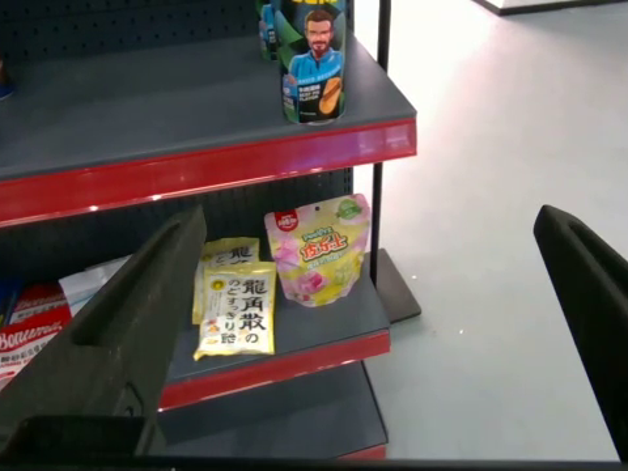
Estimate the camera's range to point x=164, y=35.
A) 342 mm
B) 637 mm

B)

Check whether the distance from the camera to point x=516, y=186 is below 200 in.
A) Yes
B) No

A)

